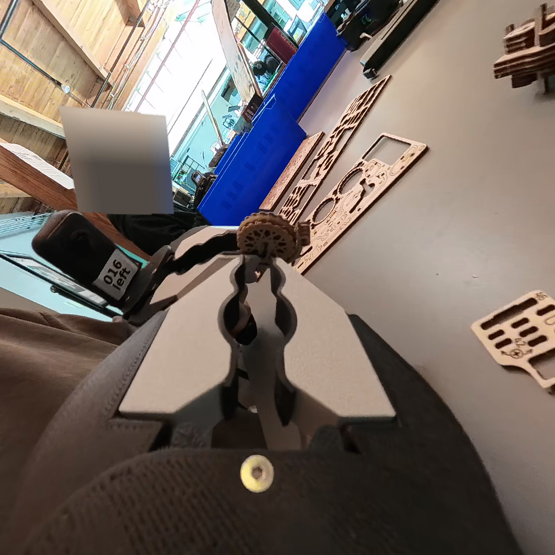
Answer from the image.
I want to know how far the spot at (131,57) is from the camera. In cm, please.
489.2 centimeters
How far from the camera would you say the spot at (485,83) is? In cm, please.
22.2 centimeters
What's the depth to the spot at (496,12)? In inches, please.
10.3 inches
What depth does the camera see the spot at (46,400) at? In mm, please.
193 millimeters
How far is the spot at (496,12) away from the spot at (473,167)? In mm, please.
193 millimeters
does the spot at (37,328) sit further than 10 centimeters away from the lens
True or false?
True
